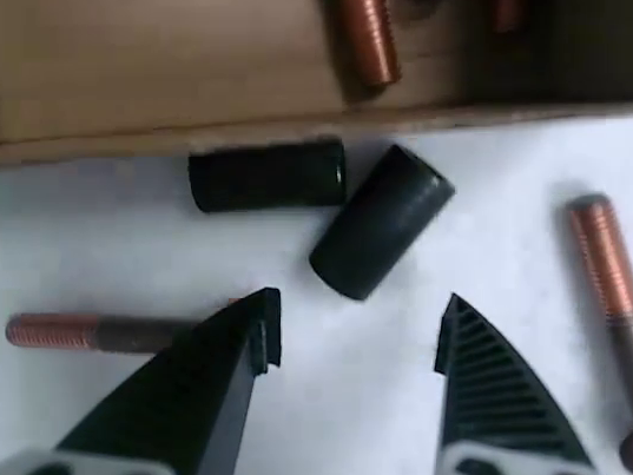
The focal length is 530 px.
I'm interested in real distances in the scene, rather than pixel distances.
- point x=215, y=167 to point x=246, y=170 dist: 0.8 cm
- real distance point x=252, y=348 to point x=446, y=203: 5.5 cm
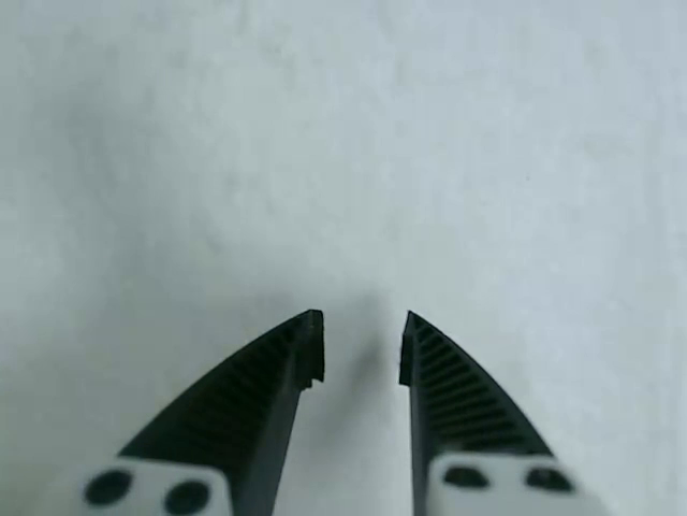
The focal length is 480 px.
- point x=407, y=471 to point x=277, y=320 dist: 5.5 cm
- real distance point x=189, y=92 to point x=98, y=338: 7.7 cm
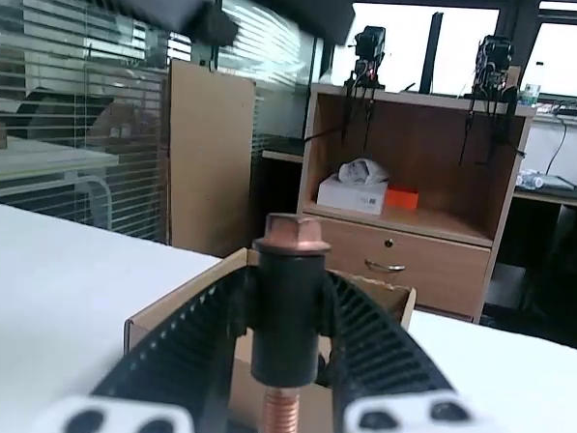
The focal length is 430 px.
- point x=294, y=149 to point x=93, y=33 dist: 89.9 cm
- real distance point x=377, y=295 to point x=16, y=162: 85.7 cm
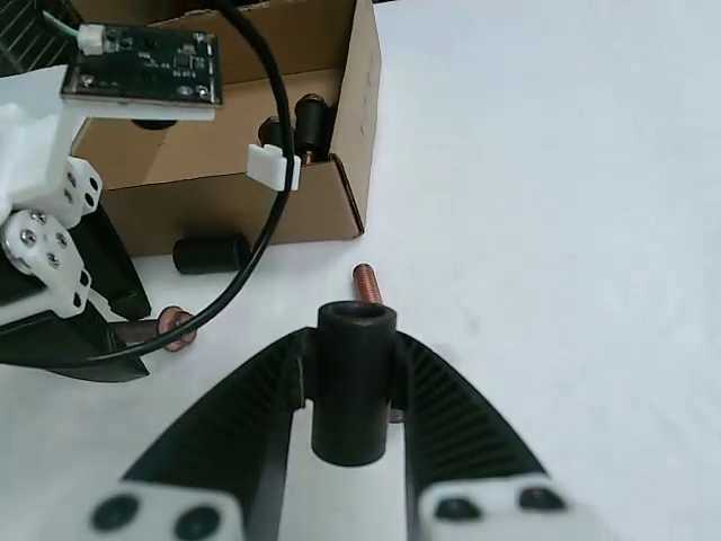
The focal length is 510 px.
- point x=121, y=192 to point x=379, y=441 dist: 17.9 cm
- real distance point x=545, y=117 to point x=633, y=197: 7.1 cm
